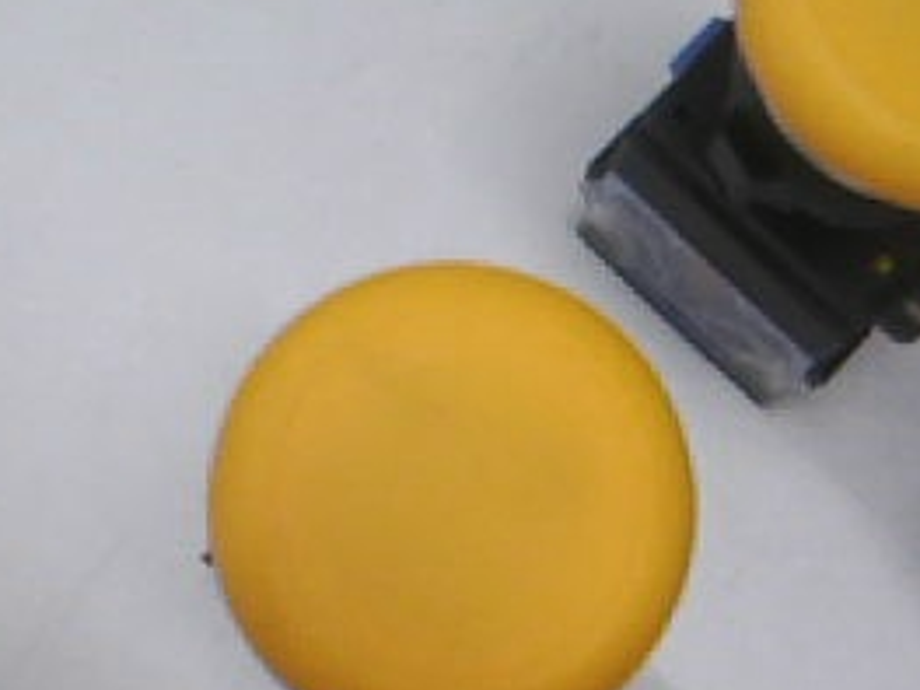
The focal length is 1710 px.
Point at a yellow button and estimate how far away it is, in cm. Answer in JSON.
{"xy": [453, 499], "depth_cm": 13.0}
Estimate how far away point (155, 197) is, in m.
0.21
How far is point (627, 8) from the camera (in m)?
0.22
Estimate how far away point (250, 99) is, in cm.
21.0
